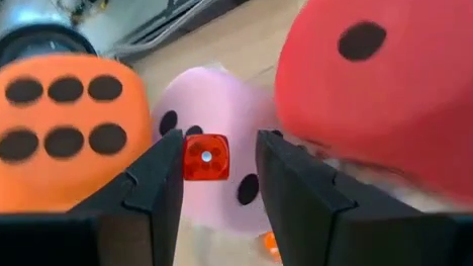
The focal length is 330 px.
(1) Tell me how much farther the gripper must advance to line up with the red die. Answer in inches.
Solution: 0.3
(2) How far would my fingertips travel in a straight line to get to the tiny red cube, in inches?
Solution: 0.4
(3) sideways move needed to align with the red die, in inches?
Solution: right 2.4
